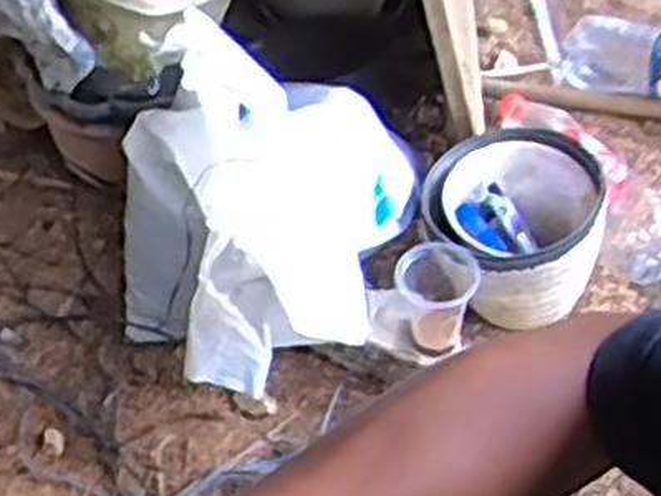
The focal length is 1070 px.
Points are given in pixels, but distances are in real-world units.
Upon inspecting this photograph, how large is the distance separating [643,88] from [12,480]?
831 mm

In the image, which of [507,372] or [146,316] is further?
[146,316]

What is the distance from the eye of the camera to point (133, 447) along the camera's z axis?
1.038 m

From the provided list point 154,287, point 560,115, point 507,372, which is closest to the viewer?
point 507,372

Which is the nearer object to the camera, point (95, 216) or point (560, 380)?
point (560, 380)

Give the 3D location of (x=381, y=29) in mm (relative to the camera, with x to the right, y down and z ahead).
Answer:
(68, -289, 1416)

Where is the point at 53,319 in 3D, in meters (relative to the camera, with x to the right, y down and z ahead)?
(-0.301, 0.078, 1.182)

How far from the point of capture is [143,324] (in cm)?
113.2

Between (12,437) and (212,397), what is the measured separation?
0.673ft

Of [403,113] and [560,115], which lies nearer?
[560,115]

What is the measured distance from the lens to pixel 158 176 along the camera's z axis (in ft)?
3.308

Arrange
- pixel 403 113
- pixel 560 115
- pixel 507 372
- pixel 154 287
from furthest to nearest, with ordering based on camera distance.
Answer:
pixel 403 113
pixel 560 115
pixel 154 287
pixel 507 372

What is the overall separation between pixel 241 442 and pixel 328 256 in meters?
0.210

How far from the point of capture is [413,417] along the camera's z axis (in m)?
0.401

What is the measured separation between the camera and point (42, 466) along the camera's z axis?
104.4cm

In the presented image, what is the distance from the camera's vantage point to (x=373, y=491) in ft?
1.277

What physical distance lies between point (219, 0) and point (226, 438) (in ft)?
1.458

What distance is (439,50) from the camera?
1.030 metres

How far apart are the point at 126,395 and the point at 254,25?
54.7 cm

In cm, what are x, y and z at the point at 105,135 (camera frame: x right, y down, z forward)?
(-24.6, -12.3, 118.6)

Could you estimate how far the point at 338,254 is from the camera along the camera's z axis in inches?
38.71

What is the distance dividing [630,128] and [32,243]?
0.726 metres

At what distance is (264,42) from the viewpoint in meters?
1.420
